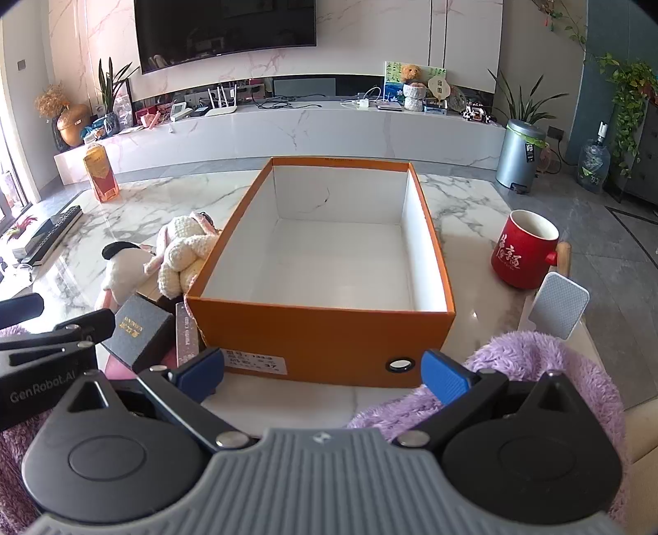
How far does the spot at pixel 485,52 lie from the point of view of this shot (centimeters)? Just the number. 140
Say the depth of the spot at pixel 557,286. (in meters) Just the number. 0.27
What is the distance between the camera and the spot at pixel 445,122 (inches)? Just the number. 62
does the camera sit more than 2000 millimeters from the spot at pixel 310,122 nope
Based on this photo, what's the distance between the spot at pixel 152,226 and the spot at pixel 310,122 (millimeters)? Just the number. 1415
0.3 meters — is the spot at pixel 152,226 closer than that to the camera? nope
